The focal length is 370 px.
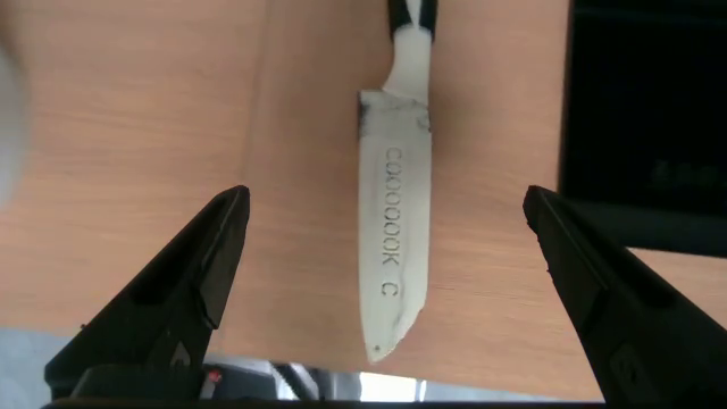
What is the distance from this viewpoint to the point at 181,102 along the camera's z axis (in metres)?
0.25

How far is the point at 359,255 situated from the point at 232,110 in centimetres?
12.7

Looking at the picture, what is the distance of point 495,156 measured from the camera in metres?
0.24

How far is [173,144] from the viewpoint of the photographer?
244mm

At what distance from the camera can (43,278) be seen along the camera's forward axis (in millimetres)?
237

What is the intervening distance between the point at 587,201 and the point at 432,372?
5.68 inches

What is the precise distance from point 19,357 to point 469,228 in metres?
0.30

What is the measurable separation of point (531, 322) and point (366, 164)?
0.461 feet

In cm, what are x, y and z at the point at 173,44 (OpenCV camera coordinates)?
(-12.9, -11.0, 25.2)

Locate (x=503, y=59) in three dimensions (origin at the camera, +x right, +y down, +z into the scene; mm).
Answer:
(93, -96, 243)

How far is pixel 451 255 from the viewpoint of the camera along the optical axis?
0.23 m

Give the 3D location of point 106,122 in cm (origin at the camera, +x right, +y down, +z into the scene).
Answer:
(-17.2, -5.6, 24.7)

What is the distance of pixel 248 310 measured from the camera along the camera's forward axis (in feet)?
0.76

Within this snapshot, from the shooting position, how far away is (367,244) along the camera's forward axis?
22.3cm

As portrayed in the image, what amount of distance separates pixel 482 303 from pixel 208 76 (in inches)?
9.12

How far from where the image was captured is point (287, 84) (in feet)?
0.81

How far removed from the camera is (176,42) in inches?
9.93

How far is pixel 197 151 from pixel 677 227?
310mm
